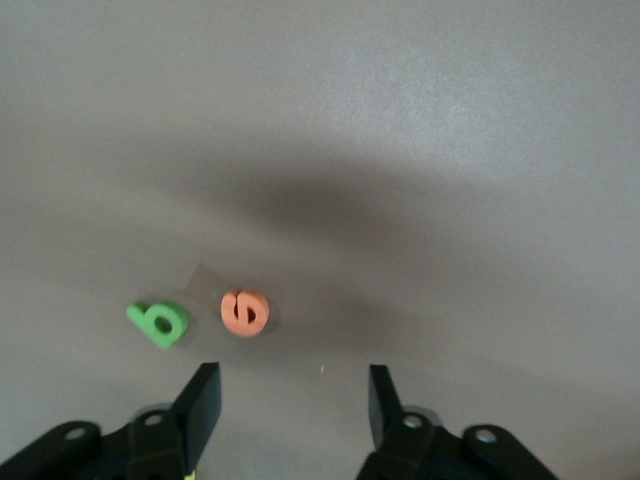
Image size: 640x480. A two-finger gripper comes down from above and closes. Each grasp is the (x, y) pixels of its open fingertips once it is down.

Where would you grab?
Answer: [[211, 281], [281, 335]]

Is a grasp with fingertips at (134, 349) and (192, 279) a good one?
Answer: Yes

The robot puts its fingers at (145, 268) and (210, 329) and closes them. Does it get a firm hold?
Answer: No

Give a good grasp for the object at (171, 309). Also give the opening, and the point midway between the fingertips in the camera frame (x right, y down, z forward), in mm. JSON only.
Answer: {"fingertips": [[140, 339], [186, 290]], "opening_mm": 46, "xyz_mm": [-94, 43, 226]}

